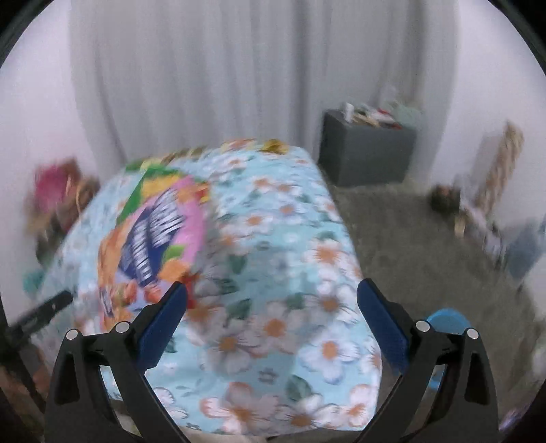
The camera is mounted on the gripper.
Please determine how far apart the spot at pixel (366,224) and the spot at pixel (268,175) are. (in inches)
30.4 inches
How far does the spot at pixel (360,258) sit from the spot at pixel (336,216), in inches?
24.1 inches
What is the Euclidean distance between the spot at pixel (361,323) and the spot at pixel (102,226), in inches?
20.1 inches
